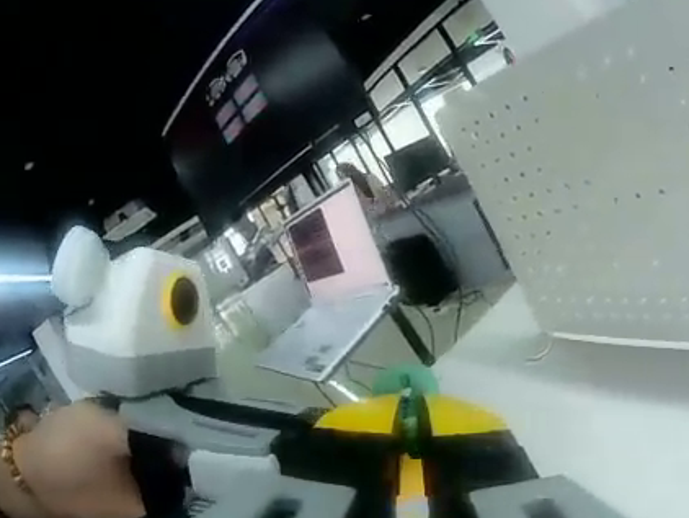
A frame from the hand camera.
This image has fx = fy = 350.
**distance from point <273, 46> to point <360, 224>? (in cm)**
Approx. 40 cm

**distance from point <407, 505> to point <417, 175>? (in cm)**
Approx. 280 cm

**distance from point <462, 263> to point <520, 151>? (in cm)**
Approx. 235 cm

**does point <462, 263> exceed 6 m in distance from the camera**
No

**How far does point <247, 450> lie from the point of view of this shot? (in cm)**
Approx. 10 cm

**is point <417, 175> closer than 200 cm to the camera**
No

